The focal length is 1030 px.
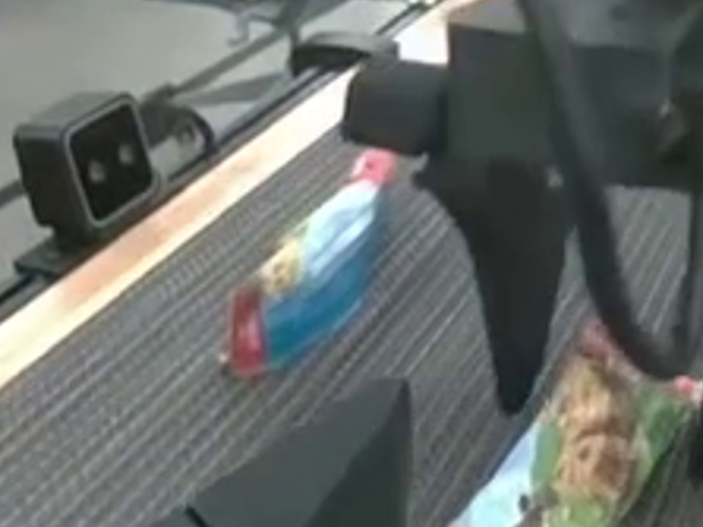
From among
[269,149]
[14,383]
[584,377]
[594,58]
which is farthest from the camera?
[269,149]

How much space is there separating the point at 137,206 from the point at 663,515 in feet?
0.873

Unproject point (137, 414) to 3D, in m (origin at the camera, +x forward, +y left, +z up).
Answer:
(0.347, 0.067, -0.048)

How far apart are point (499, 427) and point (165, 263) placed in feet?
0.551

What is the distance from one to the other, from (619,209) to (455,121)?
0.546ft

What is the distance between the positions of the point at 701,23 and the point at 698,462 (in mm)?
131

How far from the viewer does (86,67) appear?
116.72 inches

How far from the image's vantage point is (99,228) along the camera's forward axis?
0.437 metres

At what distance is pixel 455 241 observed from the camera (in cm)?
42.1

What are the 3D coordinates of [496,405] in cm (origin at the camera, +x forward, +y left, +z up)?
(32.9, -4.7, -4.6)

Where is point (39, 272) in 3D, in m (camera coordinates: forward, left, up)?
(0.427, 0.119, -0.003)

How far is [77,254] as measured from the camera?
1.432ft

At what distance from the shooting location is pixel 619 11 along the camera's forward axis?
0.741 feet

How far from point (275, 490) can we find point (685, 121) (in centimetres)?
17.7

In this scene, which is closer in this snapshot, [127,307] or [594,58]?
[594,58]

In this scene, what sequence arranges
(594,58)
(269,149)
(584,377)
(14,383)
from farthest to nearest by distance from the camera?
(269,149)
(14,383)
(584,377)
(594,58)

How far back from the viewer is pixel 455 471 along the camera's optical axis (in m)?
0.306

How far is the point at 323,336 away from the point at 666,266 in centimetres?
13.4

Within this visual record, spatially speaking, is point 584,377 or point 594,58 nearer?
point 594,58

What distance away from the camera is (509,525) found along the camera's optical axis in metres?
0.265

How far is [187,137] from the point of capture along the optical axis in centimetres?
50.3

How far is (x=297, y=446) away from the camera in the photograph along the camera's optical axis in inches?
3.50
